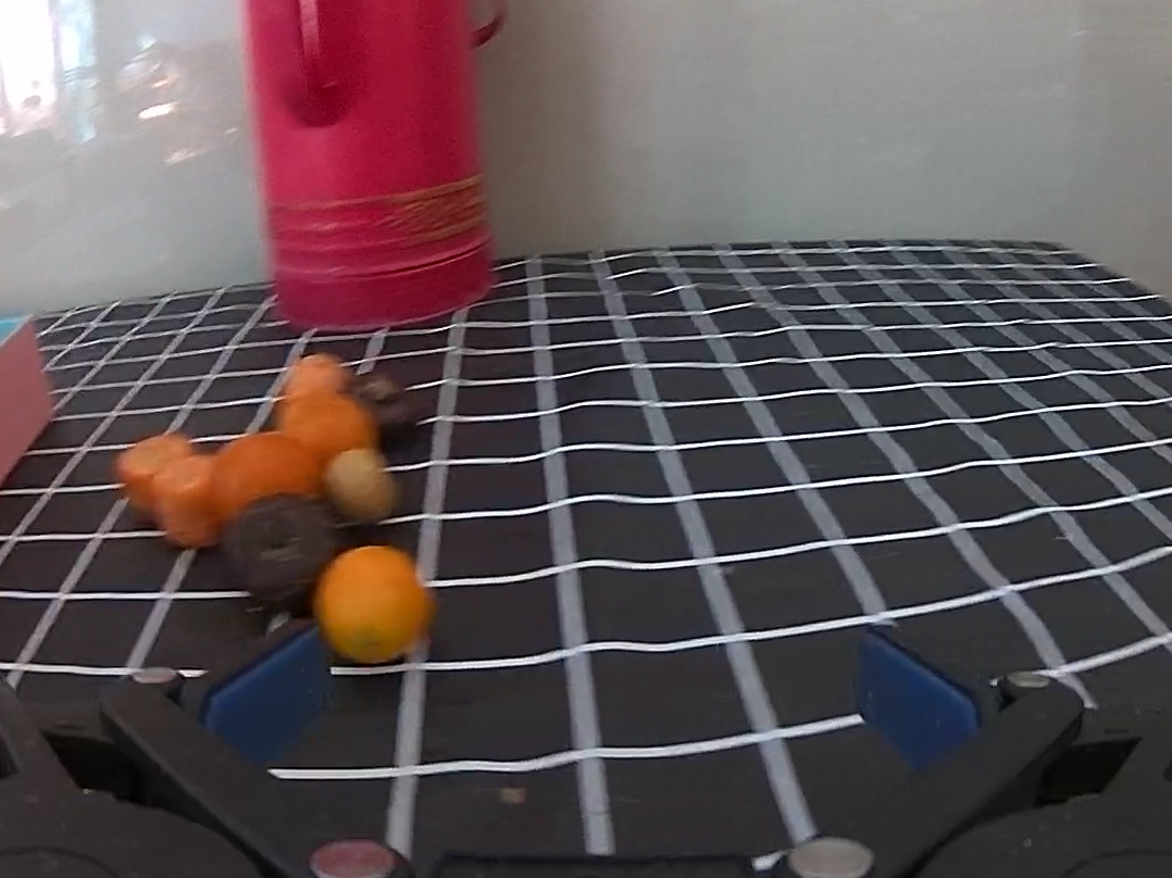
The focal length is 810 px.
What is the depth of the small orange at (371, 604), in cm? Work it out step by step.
True span ≈ 3.2 cm
Edge pixels: (342, 554), (402, 655)
Span in pixels = sqrt((402 - 342)^2 + (655 - 554)^2) = 117 px
Depth = focal length * true span / span in pixels = 810 * 3.2 / 117 = 22.2 cm
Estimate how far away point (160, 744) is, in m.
0.07
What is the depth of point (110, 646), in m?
0.22
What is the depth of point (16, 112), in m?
0.49
